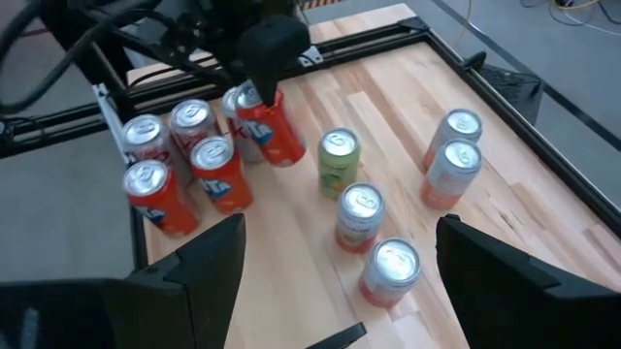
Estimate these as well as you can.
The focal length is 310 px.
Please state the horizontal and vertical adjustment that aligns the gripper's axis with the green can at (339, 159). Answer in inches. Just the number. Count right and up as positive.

[1.0, -3.4]

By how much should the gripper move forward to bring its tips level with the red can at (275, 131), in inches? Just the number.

12.2

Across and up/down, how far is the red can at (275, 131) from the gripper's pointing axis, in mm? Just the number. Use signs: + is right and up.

[-64, -34]

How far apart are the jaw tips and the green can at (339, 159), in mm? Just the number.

364

